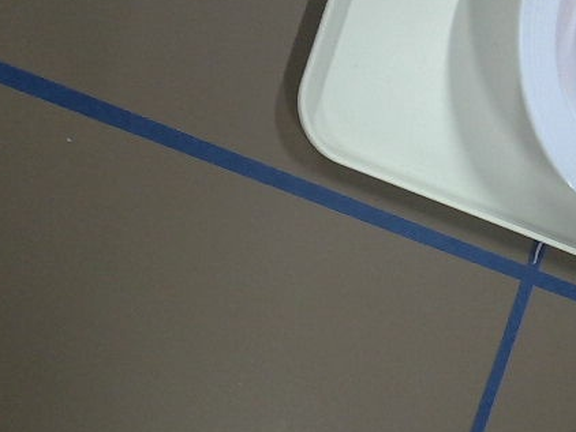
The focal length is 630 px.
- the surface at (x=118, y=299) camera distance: 0.33 metres
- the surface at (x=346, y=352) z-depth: 0.37 metres
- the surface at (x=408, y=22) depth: 0.37 metres
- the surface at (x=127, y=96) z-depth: 0.33 metres
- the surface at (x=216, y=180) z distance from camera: 0.34 metres
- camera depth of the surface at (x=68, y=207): 0.32 metres
